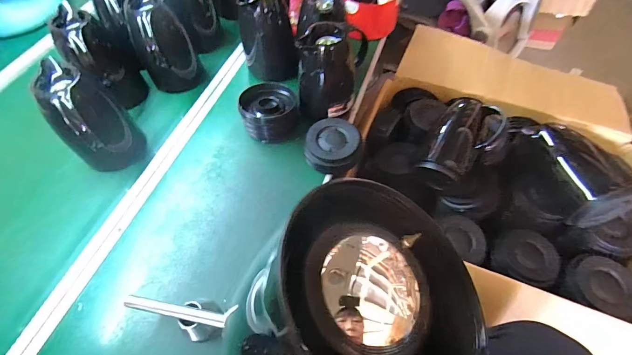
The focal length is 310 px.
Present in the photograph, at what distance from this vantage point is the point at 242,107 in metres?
0.67

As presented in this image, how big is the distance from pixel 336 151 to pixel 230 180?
0.23 meters

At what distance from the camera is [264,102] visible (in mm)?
680

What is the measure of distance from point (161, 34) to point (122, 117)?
0.688 feet

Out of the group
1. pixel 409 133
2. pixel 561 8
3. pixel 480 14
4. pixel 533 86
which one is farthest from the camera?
pixel 561 8

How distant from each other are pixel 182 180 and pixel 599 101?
1037mm

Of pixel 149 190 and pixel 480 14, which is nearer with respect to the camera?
pixel 149 190

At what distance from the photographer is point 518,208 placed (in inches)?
26.55

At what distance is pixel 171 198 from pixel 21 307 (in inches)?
11.25

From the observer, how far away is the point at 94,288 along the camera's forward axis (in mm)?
548

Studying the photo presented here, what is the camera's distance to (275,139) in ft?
2.32

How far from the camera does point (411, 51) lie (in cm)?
90.4

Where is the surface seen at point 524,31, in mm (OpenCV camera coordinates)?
(878, -613, 1325)

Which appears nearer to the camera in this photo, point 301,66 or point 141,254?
point 141,254

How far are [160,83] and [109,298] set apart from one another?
517 millimetres

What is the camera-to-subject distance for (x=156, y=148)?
27.77 inches

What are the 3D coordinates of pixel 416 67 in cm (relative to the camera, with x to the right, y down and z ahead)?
(28.4, -31.1, 89.1)

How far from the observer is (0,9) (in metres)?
0.89

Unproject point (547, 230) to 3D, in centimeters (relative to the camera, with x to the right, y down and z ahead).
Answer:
(47.9, 10.9, 65.0)

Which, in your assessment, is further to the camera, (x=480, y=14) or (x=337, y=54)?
(x=480, y=14)

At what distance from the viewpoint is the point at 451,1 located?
48.66 inches

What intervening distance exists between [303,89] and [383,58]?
0.84 meters

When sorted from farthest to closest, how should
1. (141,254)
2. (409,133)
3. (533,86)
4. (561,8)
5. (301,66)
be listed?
(561,8)
(533,86)
(409,133)
(301,66)
(141,254)
